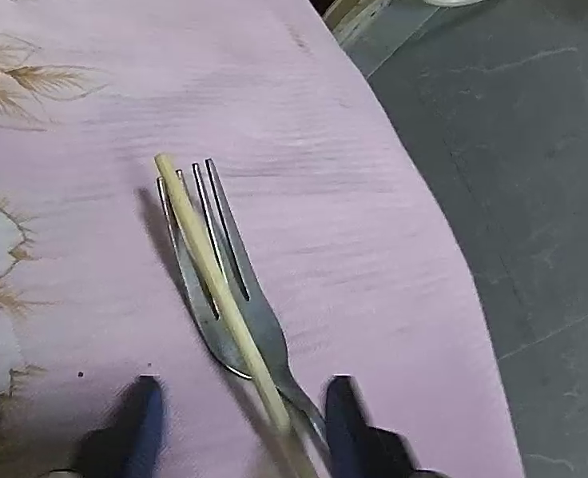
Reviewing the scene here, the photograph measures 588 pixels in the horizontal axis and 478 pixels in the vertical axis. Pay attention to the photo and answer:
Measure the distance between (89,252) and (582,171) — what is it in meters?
0.714

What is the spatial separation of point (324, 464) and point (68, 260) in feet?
0.307

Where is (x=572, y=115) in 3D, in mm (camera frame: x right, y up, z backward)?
(429, 191, -649)

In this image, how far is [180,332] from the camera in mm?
132

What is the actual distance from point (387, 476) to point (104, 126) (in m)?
0.135

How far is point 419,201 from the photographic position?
24.4cm

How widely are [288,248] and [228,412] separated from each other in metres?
0.065

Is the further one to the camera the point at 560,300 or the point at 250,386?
the point at 560,300

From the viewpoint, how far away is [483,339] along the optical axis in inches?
8.93

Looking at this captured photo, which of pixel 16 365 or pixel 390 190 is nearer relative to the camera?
pixel 16 365

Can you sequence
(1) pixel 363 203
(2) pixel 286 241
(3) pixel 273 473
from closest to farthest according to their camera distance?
(3) pixel 273 473 < (2) pixel 286 241 < (1) pixel 363 203

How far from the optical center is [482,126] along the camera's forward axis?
0.771 m

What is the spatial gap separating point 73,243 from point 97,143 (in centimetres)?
4.0

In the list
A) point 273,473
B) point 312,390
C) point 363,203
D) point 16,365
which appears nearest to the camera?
point 16,365

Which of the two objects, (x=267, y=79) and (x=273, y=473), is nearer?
(x=273, y=473)

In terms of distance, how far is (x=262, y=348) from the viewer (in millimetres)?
139

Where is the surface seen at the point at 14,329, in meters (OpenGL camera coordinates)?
(-0.066, -0.021, -0.102)

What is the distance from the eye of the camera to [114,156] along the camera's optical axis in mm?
149

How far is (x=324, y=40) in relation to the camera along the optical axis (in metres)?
0.294

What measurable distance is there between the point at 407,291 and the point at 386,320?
0.023 metres

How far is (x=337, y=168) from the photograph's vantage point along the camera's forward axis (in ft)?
0.706

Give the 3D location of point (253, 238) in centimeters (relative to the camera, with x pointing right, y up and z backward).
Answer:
(-1.4, 0.0, -16.5)

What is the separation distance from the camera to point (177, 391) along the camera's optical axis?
0.122 m
